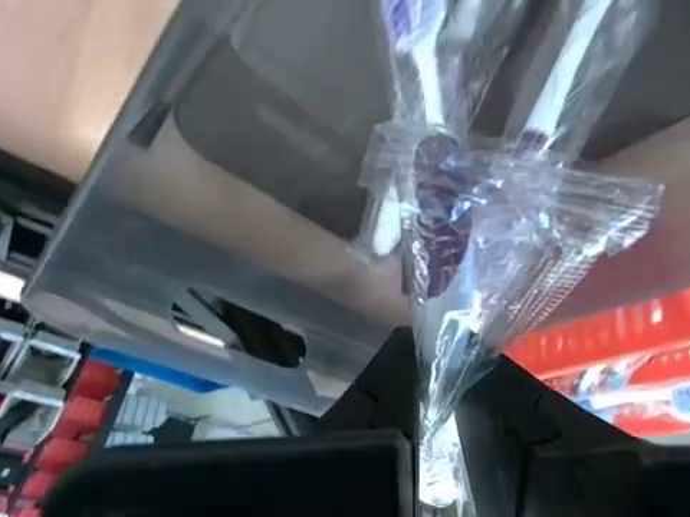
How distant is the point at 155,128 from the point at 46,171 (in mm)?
75

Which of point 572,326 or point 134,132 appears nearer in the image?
point 134,132

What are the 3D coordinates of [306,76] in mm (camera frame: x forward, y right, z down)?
(153, -12, -59)

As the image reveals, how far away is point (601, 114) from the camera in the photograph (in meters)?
0.141

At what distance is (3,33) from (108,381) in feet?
6.966

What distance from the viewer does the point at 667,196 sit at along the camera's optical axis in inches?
6.60

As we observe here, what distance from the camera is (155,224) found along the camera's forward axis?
218 mm

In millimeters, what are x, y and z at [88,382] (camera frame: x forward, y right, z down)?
(1924, -999, 489)

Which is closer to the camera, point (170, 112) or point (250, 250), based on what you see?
point (170, 112)

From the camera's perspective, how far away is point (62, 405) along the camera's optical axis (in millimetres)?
1601

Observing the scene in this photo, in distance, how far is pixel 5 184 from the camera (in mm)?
215

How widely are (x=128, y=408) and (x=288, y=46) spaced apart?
2.336 m

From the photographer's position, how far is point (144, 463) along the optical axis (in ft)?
0.121

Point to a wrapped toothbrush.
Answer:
(483, 216)

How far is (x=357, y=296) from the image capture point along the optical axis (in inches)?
9.80

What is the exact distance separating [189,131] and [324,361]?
14.8cm

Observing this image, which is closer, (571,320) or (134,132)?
(134,132)

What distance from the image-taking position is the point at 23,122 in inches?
7.76
